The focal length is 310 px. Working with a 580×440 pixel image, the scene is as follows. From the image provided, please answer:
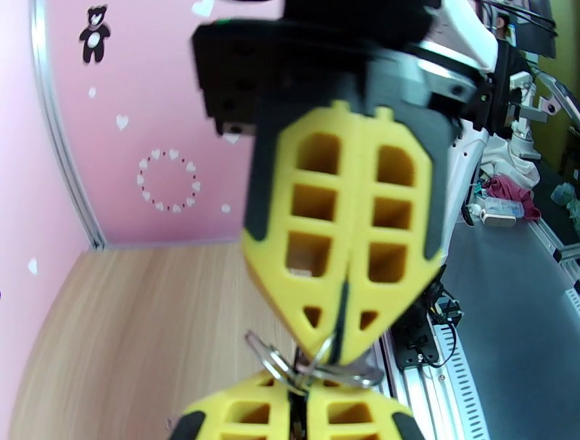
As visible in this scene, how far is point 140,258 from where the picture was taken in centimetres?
65.6

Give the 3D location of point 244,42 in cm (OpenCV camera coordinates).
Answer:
(-1.5, -5.1, 7.2)

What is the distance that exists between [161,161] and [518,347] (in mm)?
836

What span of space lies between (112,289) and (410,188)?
0.69m

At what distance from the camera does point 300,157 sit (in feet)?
0.24

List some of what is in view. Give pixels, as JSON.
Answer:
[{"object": "keyring", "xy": [309, 371]}]

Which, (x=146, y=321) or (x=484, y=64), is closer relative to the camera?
(x=484, y=64)

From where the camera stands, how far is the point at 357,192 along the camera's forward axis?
71 mm

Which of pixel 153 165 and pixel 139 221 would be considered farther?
pixel 139 221

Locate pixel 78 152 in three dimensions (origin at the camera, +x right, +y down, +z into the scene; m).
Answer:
(-0.577, -0.196, 0.620)

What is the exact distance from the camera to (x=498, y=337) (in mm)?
410

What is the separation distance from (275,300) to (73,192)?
2.813 feet

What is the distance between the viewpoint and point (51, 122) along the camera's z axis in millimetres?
540

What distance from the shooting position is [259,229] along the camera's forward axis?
0.226 ft

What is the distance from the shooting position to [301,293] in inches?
2.73

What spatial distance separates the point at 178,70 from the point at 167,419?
25.32 inches

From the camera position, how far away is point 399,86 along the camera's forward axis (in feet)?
0.24

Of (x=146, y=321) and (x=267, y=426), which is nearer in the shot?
(x=267, y=426)
